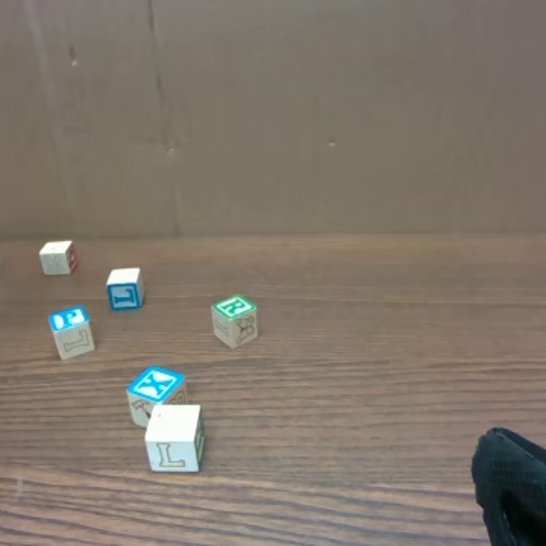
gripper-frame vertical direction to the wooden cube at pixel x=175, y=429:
down
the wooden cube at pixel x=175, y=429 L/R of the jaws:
left
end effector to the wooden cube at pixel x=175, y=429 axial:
16.0 cm
